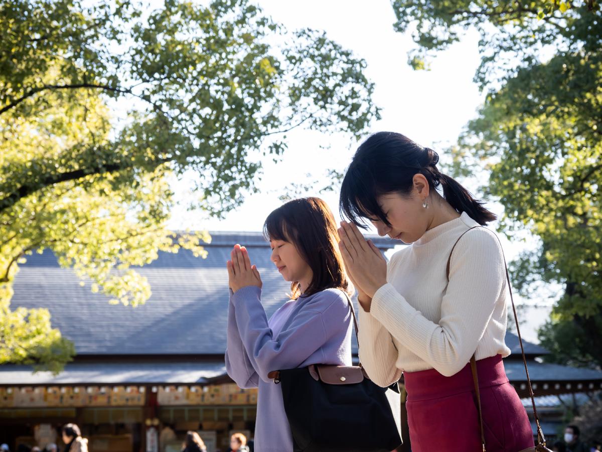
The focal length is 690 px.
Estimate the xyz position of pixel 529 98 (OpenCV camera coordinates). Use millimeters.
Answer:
(2884, -1609, 8672)

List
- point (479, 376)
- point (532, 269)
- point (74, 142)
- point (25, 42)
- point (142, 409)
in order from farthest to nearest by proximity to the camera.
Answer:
point (532, 269)
point (142, 409)
point (74, 142)
point (25, 42)
point (479, 376)

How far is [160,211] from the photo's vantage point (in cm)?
895

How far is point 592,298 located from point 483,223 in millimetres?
9907

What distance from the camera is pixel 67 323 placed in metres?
14.6

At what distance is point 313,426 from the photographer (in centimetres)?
187

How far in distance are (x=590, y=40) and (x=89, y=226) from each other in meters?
6.88

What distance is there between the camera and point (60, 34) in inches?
271

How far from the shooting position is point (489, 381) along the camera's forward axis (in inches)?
57.6

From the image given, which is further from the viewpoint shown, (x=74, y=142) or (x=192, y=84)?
(x=74, y=142)

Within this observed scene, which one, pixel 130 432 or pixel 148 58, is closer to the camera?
pixel 148 58

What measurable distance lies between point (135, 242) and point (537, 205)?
5.63 m

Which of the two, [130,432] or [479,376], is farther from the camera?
[130,432]

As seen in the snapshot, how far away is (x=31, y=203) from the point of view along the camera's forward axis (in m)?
9.09

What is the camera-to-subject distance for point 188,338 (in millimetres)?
14281

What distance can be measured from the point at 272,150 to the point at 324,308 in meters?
4.77

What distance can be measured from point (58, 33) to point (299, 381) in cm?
603

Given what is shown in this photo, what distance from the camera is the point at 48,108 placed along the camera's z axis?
29.0 ft

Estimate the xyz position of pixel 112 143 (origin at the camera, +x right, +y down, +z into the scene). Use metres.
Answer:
(-2.05, -0.90, 7.46)

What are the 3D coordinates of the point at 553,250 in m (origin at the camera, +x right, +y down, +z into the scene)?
(3.90, 0.38, 10.59)

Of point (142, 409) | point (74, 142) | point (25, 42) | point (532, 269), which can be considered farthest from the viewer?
point (532, 269)

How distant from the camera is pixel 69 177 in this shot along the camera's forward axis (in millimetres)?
7535

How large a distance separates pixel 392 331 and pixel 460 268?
0.21 meters
